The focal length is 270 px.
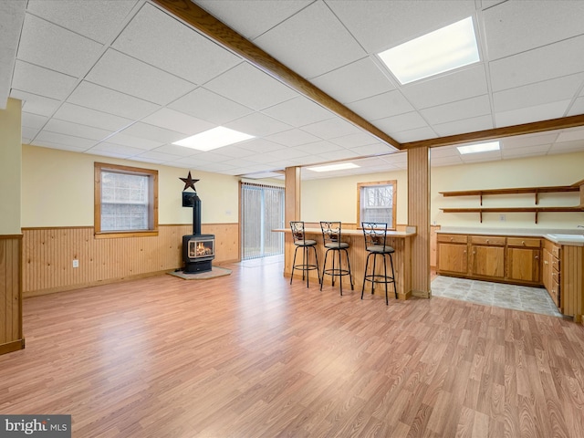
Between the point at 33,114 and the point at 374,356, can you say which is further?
the point at 33,114

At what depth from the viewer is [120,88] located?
2377mm

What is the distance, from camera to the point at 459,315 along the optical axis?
11.2 ft

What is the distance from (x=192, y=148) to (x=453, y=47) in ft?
12.1

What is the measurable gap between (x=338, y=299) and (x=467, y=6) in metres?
3.48

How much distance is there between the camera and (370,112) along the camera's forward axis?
3057mm

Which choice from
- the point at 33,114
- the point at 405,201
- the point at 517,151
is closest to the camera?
the point at 33,114

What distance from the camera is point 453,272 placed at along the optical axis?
5.41 m

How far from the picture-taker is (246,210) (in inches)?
303

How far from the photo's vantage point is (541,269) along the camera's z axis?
180 inches

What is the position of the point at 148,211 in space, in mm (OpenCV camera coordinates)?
(-3077, -166, 5793)

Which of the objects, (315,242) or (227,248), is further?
(227,248)

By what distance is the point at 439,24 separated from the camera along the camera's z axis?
164 cm

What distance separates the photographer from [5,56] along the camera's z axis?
69.7 inches

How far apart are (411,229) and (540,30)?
2.90 metres

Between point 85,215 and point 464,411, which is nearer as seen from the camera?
point 464,411

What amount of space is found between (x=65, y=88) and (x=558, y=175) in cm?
728

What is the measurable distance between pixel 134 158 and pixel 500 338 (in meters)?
6.13

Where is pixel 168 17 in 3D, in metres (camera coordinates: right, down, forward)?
(-0.71, -1.15, 1.55)

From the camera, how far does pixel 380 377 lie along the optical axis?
6.88 ft

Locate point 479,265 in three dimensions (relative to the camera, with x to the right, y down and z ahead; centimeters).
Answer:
(356, 89, 514)

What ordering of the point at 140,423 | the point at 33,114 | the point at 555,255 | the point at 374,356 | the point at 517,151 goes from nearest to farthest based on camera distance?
1. the point at 140,423
2. the point at 374,356
3. the point at 33,114
4. the point at 555,255
5. the point at 517,151

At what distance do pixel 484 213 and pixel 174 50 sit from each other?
6212 mm
